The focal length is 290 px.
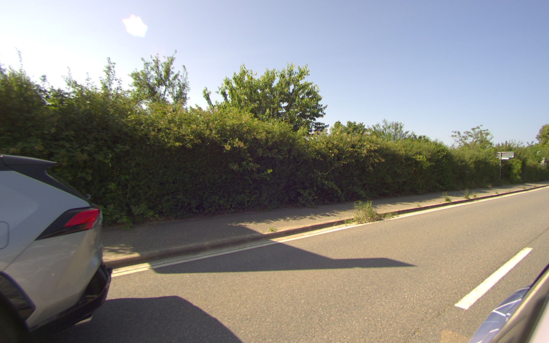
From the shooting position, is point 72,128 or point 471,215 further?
point 471,215

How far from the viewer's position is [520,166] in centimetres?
3689

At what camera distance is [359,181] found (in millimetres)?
13120

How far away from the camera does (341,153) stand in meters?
12.5

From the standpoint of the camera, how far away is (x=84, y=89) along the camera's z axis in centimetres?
799

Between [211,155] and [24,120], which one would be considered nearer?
[24,120]

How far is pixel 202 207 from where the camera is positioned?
8.63m

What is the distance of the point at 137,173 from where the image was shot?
24.6 feet

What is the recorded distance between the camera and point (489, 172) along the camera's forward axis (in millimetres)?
27940

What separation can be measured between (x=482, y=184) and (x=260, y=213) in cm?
2476

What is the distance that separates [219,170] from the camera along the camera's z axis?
8.87 metres

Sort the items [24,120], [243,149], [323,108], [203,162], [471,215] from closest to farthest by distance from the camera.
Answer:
[24,120] → [203,162] → [243,149] → [471,215] → [323,108]

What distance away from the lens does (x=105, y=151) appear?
6817mm

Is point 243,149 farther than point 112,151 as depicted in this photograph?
Yes

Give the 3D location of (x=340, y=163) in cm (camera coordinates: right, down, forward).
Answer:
(279, -34, 1235)

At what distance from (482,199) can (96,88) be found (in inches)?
755

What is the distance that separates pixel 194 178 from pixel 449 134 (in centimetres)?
2946

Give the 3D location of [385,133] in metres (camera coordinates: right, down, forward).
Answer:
(7.97, -2.63, 20.81)

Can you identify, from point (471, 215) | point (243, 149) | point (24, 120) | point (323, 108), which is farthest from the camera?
point (323, 108)

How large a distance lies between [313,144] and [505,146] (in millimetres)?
39645

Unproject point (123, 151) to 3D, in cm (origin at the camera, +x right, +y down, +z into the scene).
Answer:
(-383, -50, 726)

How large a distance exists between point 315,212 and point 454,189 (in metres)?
16.1

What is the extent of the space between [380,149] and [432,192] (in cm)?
576
